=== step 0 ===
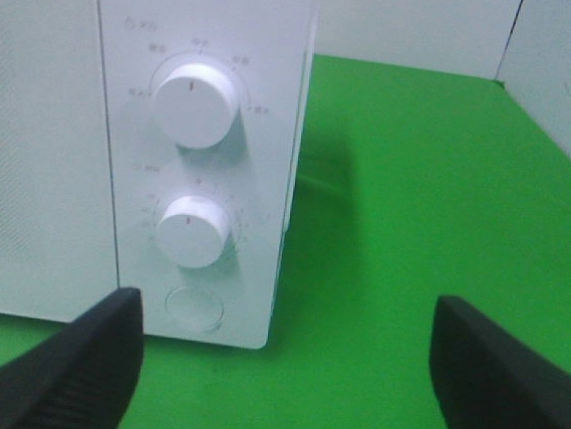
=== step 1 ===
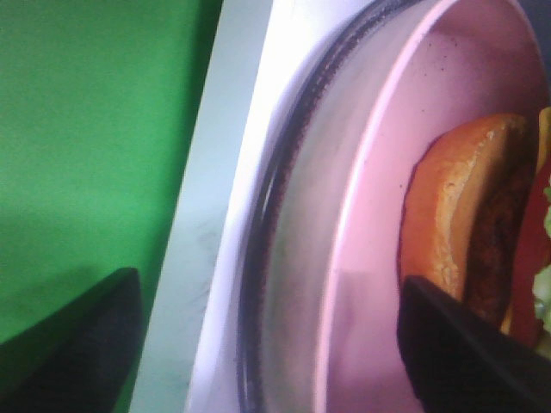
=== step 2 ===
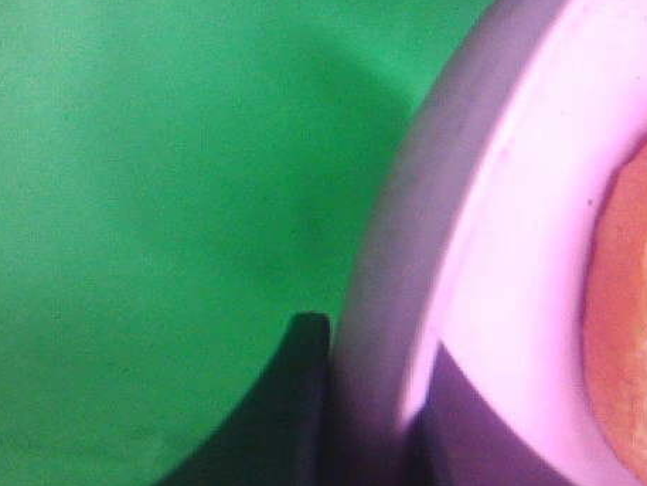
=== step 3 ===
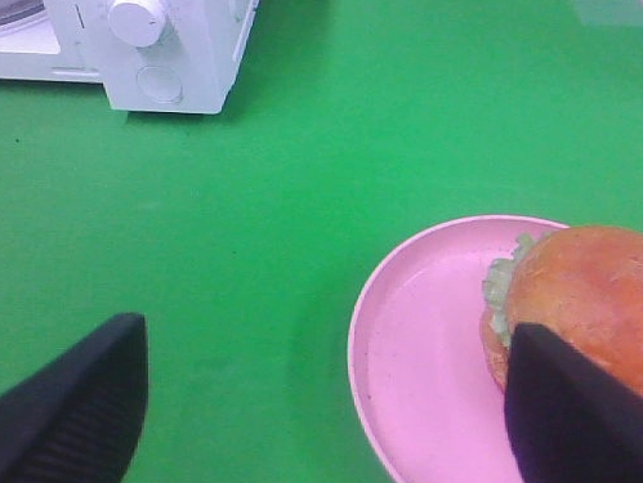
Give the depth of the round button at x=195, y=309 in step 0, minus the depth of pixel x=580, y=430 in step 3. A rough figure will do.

21 cm

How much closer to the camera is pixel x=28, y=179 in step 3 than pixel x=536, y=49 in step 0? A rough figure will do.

30 cm

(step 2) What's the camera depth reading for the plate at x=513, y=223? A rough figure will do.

Approx. 14 cm

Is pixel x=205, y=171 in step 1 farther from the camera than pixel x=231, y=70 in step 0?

No

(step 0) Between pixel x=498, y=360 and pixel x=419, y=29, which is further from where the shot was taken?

Pixel x=419, y=29

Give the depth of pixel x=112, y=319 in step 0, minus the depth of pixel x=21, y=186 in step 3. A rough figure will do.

-40 cm

